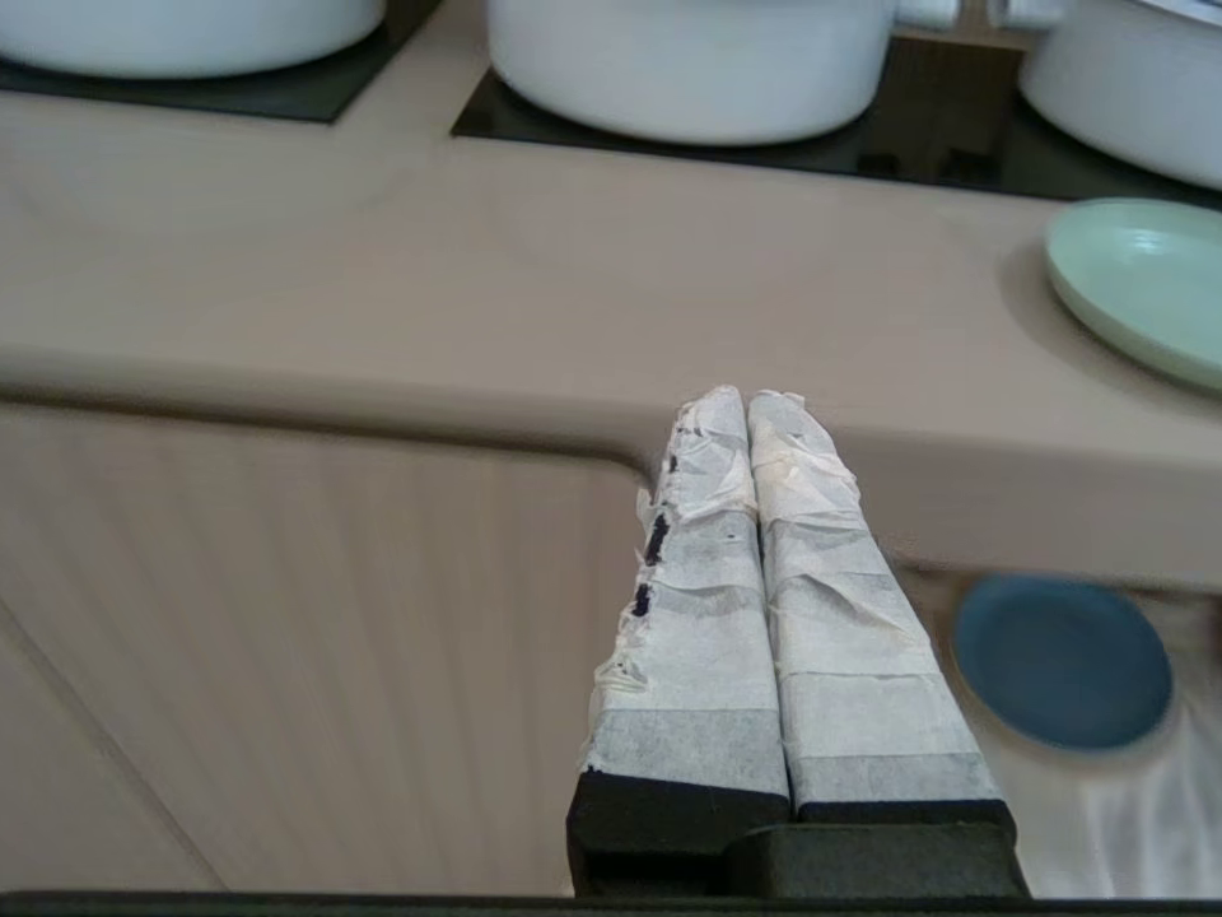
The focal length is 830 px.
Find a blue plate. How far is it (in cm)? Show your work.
Position in the image: (1057, 645)
Edge pixels: (954, 645), (1171, 684)
Size in the image = sqrt((1171 - 954)^2 + (684 - 645)^2) = 220 px
Real size ≈ 18.7 cm
Depth = focal length * real size / size in the image = 830 * 18.7 / 220 = 70.5 cm
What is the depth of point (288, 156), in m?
0.532
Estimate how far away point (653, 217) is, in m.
0.513
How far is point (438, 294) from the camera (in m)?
0.436
